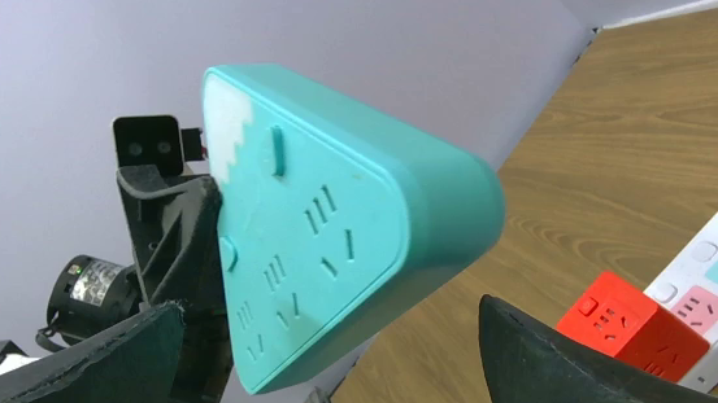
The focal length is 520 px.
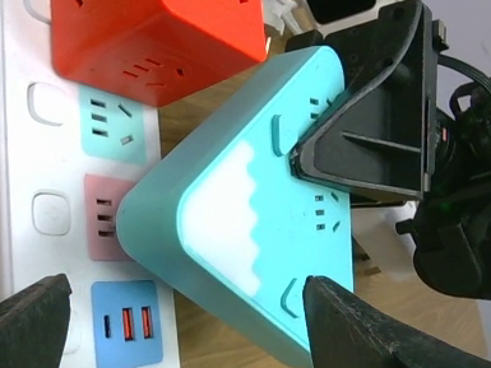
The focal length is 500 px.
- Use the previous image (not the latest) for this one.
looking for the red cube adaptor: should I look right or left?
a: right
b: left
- a
